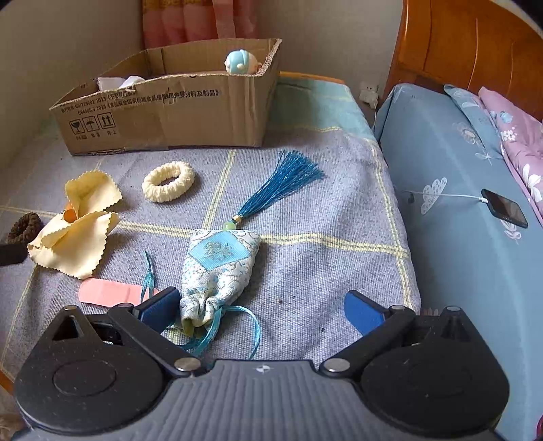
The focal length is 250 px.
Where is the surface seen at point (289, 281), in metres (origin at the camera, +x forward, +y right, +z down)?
(0.158, 0.017, 0.031)

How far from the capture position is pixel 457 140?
0.531m

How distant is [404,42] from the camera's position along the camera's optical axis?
2.146 feet

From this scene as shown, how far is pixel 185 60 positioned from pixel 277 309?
0.446 meters

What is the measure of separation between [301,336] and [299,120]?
9.53 inches

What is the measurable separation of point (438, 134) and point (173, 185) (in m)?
0.710

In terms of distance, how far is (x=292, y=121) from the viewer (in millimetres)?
279

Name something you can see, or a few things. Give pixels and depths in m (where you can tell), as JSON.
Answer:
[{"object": "blue tassel", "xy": [285, 183], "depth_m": 0.211}, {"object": "blue plush ball", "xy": [239, 61], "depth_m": 0.312}, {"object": "cream scrunchie", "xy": [168, 181]}, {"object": "cardboard box", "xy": [169, 112], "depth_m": 0.209}, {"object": "pink plaster", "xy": [108, 292], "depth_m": 0.150}, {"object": "blue patterned sachet", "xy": [217, 267], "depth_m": 0.146}]

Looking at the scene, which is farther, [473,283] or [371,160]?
[473,283]

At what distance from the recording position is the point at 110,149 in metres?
0.246

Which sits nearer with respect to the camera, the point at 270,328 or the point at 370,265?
the point at 270,328

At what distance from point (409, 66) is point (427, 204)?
621mm

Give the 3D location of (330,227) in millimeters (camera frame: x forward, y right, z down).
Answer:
(182, 50, -4)

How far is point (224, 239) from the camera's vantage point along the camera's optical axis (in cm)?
16.2

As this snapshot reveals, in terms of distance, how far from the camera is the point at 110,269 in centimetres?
16.2

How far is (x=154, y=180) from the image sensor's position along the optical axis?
0.207 m

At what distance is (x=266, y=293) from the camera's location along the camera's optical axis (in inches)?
6.04

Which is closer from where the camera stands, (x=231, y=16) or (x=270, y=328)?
(x=270, y=328)
